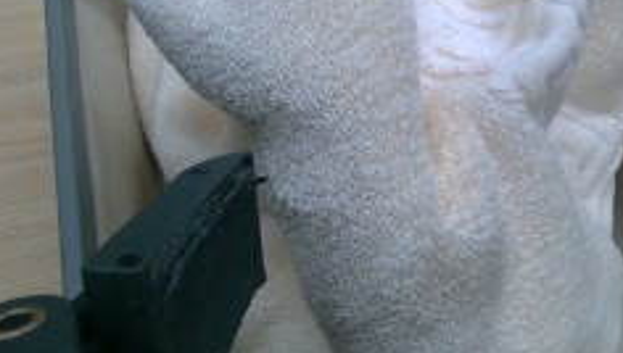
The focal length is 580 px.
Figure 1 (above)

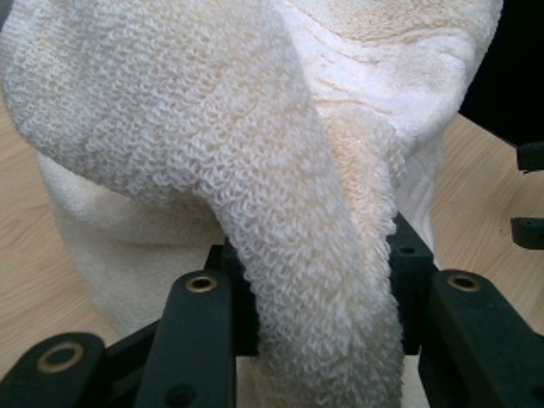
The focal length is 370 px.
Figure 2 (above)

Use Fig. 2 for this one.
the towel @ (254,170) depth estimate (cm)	7.2
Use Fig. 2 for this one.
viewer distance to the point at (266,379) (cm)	7.6
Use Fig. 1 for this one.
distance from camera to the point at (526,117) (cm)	12.8
